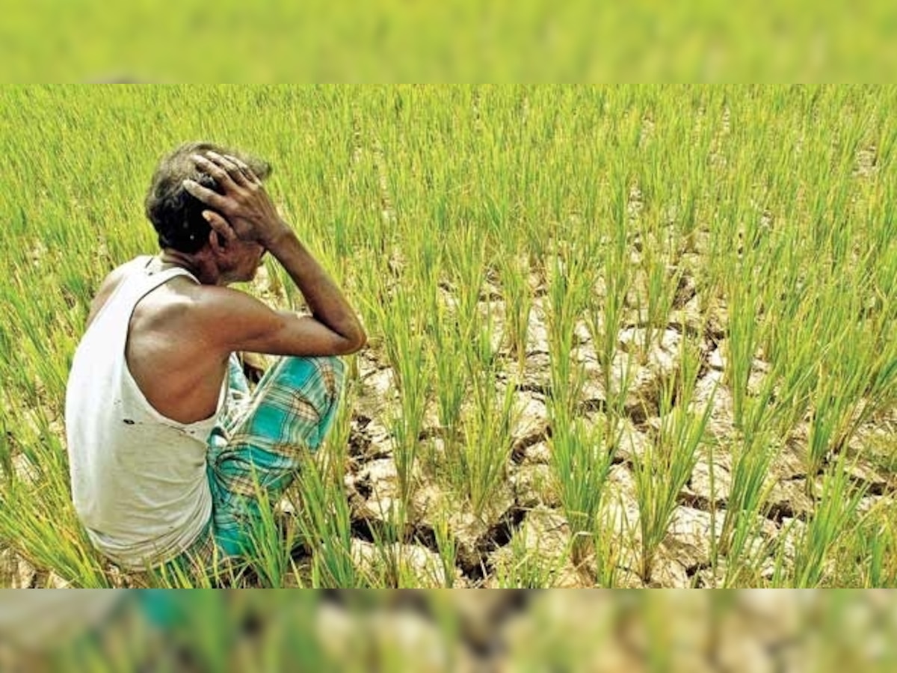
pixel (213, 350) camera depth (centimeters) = 237
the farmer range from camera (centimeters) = 235
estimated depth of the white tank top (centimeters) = 236
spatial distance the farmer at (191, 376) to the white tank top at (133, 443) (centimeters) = 18
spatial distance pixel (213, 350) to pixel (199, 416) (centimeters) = 15
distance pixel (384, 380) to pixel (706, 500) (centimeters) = 97
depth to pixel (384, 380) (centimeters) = 329
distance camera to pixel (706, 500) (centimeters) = 275
